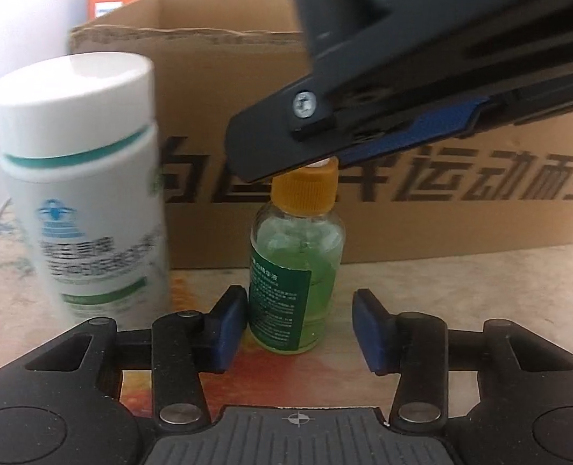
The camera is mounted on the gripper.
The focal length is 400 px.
> Can the camera see the white vitamin jar right now? (yes/no)
Yes
> Range to the table seen at (540, 278)? In metres, please.
0.202 m
> The point at (140, 155) to the point at (169, 9), how far? In metres, please.
0.245 m
> Seen from the camera, which is farther off, the point at (568, 366) or the point at (215, 10)?
The point at (215, 10)
